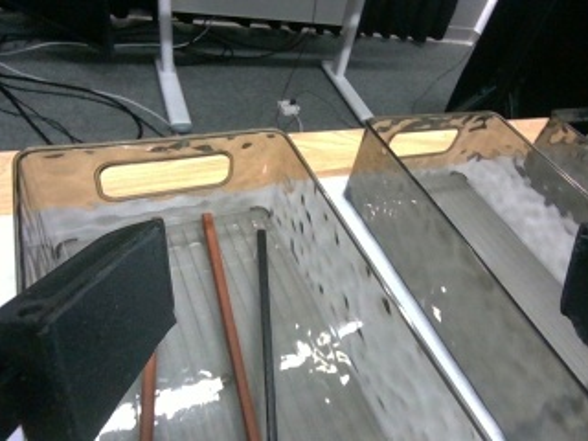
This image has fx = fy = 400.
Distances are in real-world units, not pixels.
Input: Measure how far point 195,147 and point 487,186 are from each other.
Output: 0.289 metres
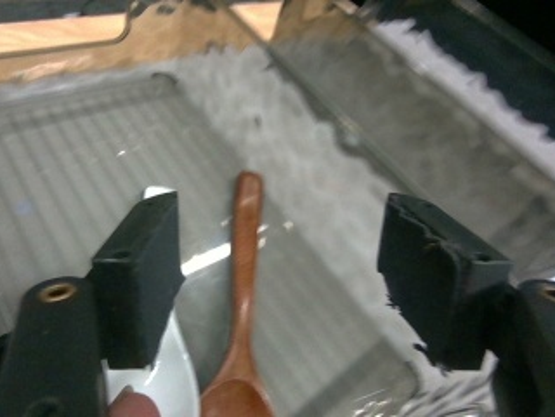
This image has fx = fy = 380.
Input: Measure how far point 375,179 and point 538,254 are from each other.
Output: 0.118 metres
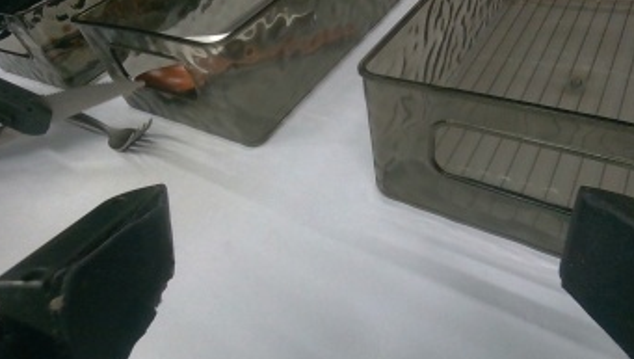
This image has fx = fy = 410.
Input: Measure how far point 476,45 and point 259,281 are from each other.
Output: 0.232 metres
